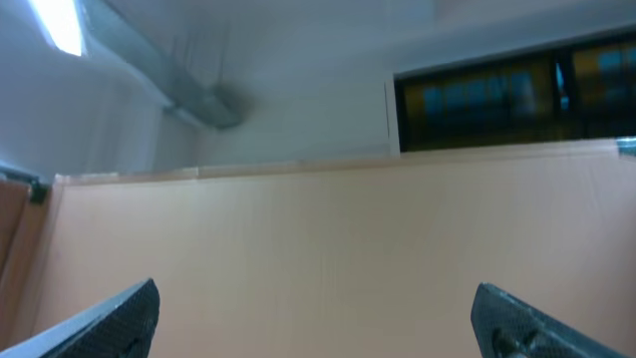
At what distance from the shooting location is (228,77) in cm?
282.2

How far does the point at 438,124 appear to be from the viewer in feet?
8.034

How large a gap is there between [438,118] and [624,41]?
132.7 centimetres

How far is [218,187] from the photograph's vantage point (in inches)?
34.00

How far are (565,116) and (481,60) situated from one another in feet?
2.322

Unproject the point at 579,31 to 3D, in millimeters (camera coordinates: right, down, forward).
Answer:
(1802, -1018, 2234)

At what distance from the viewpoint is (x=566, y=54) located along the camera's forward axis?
7.656 ft

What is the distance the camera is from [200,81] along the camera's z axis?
2.636 meters

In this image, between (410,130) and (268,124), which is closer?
(410,130)

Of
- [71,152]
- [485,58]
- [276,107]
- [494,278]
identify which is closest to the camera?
[494,278]

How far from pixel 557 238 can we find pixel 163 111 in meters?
2.837

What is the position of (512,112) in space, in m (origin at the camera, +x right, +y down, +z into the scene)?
(1.392, -0.475, 2.327)

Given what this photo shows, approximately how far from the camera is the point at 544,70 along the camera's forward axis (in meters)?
2.345

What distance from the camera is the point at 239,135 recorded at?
9.515 ft

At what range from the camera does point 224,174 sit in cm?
87.7

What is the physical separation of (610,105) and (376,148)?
1.567m

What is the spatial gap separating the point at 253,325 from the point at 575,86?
2.657 metres

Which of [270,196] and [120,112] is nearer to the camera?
[270,196]

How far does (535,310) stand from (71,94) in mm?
2849

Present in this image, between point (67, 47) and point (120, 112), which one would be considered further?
point (120, 112)

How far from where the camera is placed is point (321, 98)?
279.3cm

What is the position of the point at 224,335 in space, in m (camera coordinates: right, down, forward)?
(-0.212, 0.354, 0.730)

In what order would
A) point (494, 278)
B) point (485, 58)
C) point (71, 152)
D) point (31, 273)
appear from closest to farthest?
point (494, 278) → point (31, 273) → point (71, 152) → point (485, 58)
